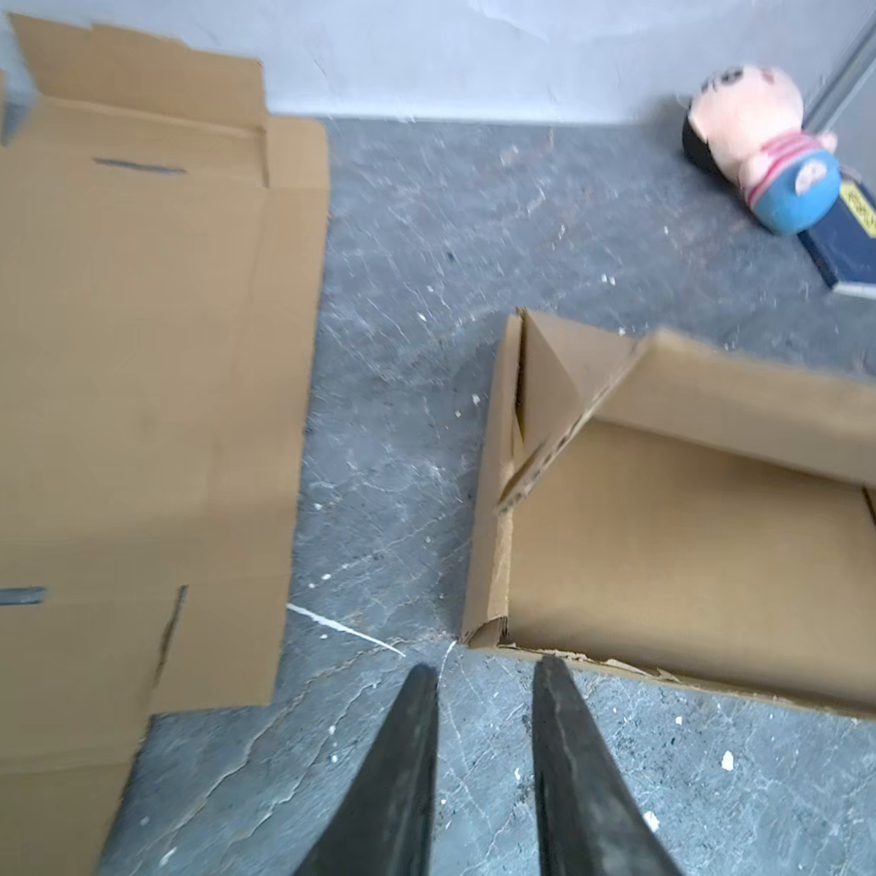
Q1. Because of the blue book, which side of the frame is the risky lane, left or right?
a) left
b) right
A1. b

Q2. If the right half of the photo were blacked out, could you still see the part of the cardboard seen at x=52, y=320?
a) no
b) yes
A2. b

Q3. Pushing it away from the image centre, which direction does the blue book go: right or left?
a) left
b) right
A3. b

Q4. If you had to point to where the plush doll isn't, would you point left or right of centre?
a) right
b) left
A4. b

